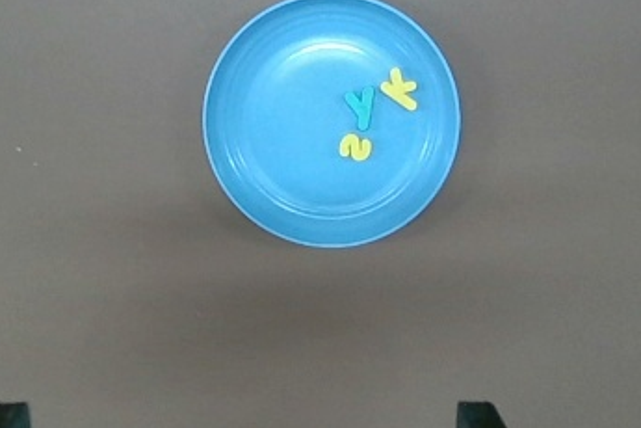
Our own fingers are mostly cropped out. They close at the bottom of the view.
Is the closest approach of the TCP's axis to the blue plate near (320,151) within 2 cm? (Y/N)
N.
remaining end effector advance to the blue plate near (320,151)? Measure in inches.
16.3 in.
